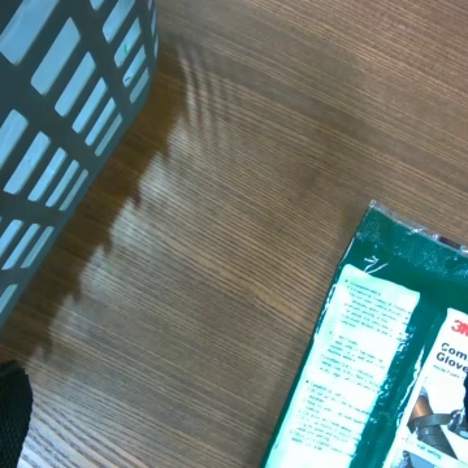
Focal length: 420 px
the packet left-right offset:
11.4 cm right
TCP to the packet along tool axis:
15.0 cm
